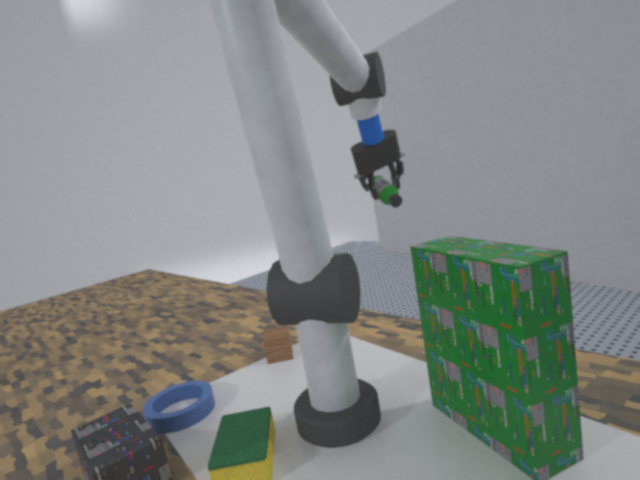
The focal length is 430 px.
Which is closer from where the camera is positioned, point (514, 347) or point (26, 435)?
point (514, 347)

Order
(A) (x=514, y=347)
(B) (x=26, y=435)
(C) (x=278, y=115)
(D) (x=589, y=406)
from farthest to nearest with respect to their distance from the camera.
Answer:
(B) (x=26, y=435) → (D) (x=589, y=406) → (C) (x=278, y=115) → (A) (x=514, y=347)

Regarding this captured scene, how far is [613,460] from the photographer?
1.368ft

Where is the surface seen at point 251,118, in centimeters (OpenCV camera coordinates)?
(-7.0, -12.4, 43.4)

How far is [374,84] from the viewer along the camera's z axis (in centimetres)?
80.3

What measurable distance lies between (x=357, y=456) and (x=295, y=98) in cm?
40.3

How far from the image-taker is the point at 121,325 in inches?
45.85

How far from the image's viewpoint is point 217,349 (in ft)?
2.87

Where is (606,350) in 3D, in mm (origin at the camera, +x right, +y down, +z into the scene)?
(1582, 610, 2353)

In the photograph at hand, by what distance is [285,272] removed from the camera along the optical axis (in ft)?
1.64

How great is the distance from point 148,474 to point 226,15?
1.603 feet

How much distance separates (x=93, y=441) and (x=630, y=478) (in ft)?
1.84

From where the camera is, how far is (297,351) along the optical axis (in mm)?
796

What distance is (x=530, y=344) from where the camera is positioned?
0.38m

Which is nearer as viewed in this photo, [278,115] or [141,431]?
[278,115]

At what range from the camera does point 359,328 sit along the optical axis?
0.85 m

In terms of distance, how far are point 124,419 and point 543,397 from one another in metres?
0.48
